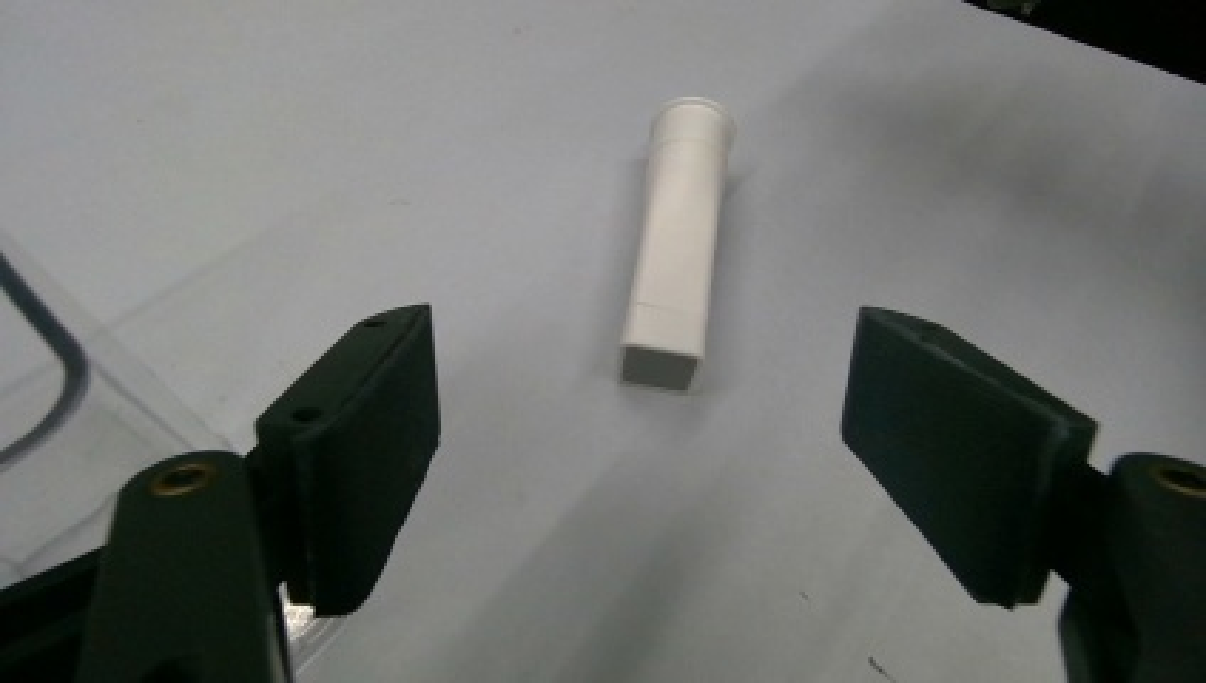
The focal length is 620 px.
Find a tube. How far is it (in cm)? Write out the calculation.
Location: (675, 271)
Opposite edges: (640, 237), (716, 247)
Size in the image = sqrt((716 - 640)^2 + (247 - 237)^2) = 77 px
Real size: about 2.0 cm
Depth = focal length * real size / size in the image = 620 * 2.0 / 77 = 16.1 cm
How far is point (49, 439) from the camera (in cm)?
14.2
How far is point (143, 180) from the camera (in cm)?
19.0
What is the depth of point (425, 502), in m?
0.139
